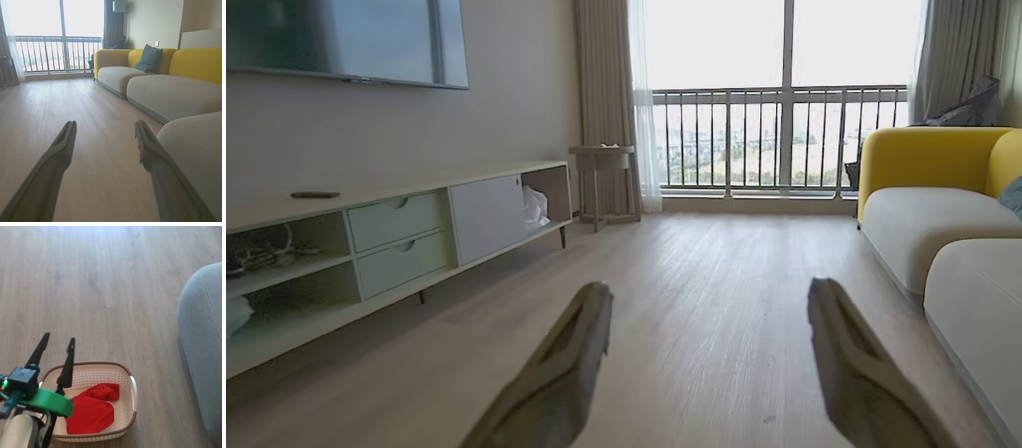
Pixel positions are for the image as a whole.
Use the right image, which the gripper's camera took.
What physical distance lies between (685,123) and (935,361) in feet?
8.389

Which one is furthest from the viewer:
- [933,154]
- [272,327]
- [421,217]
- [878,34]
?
[878,34]

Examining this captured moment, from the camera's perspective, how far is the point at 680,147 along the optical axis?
355.5 centimetres

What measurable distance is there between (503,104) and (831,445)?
225.0cm

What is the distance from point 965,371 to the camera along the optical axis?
1.077 m

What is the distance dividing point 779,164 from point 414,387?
271.4 centimetres

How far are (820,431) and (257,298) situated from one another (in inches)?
63.19

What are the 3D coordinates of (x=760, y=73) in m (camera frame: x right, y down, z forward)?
(0.958, -1.055, 3.308)

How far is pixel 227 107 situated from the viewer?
1511mm

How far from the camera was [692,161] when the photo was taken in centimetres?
355.2

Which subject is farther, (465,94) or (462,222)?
(465,94)

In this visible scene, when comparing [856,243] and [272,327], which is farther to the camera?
[856,243]

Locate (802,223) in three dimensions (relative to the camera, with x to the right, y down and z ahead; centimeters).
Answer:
(109.1, 0.6, 286.6)

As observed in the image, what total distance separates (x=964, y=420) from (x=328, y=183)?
201.3cm

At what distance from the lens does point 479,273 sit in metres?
2.333

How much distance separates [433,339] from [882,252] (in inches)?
66.16

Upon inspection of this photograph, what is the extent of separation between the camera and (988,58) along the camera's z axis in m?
2.619

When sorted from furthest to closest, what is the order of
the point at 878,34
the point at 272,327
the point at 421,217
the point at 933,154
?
the point at 878,34
the point at 933,154
the point at 421,217
the point at 272,327

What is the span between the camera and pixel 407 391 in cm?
139.2

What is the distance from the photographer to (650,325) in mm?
1661

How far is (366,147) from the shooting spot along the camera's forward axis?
1.935 m

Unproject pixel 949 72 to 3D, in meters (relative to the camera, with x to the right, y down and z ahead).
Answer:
(2.030, -0.952, 2.756)

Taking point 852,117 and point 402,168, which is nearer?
point 402,168
